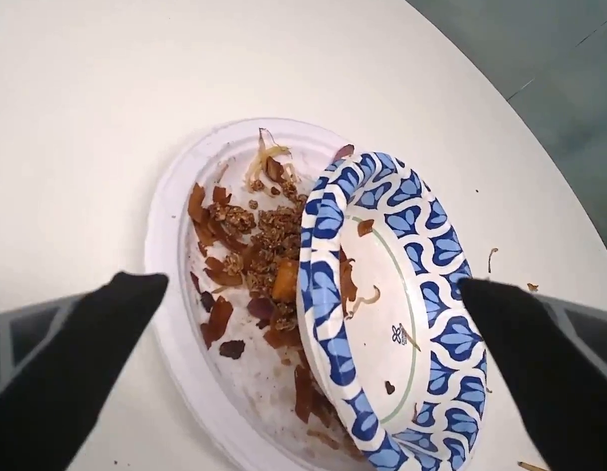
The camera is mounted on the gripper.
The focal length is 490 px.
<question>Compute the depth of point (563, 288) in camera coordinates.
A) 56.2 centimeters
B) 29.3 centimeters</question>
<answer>A) 56.2 centimeters</answer>
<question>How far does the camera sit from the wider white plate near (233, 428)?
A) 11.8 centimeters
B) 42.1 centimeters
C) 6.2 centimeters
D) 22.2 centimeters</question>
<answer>D) 22.2 centimeters</answer>
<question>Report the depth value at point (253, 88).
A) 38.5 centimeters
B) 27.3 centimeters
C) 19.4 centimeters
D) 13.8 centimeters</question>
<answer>A) 38.5 centimeters</answer>
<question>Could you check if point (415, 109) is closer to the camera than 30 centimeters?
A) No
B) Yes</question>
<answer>A) No</answer>
